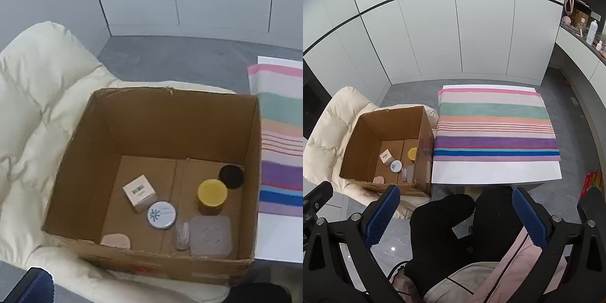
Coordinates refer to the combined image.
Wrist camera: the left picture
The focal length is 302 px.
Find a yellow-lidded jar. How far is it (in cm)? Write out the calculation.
Pixel: (212, 193)
Opposite edges: (212, 178), (212, 215)
Size in pixels = 215 - 178 = 37 px
Physical size ≈ 7.0 cm
Distance from the camera = focal length * physical size / size in pixels = 302 * 7.0 / 37 = 57.1 cm
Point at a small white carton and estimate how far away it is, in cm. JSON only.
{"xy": [140, 193], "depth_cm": 60.1}
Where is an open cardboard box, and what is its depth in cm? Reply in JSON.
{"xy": [81, 167], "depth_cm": 51.6}
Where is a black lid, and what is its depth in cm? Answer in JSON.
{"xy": [231, 177], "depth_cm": 64.4}
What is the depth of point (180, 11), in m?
1.369
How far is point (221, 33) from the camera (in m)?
1.443
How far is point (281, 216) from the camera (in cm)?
55.9
